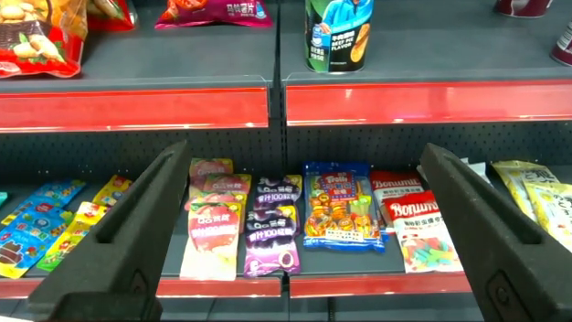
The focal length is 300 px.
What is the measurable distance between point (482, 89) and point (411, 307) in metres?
0.840

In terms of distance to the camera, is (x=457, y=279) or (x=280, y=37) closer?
(x=280, y=37)

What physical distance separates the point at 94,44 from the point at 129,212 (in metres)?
0.408

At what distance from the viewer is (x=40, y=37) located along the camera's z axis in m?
0.314

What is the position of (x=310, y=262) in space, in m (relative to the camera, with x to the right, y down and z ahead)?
(0.050, 0.202, 0.588)

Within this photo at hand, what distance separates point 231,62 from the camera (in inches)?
13.17

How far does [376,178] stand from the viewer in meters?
0.743

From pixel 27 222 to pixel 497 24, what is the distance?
3.124ft

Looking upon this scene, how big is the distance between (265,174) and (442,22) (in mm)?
509

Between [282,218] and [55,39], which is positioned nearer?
[55,39]

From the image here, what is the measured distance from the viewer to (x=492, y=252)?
0.082 m

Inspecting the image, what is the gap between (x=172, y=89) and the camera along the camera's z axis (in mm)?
293

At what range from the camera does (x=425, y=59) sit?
32.3cm

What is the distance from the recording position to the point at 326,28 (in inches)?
11.18

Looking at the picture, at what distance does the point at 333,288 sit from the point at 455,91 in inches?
17.03

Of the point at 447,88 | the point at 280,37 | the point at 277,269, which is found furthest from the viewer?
the point at 277,269

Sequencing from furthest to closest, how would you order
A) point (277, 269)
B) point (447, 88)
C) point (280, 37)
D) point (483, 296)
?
1. point (277, 269)
2. point (280, 37)
3. point (447, 88)
4. point (483, 296)

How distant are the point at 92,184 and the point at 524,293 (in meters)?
0.890

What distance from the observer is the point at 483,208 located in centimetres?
8.8

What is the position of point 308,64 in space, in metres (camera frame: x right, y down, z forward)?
(0.025, -0.103, 0.321)

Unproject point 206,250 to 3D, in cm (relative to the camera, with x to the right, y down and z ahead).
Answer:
(-16.0, 18.1, 59.6)

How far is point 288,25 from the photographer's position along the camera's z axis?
42.1 cm

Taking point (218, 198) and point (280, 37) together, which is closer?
point (280, 37)
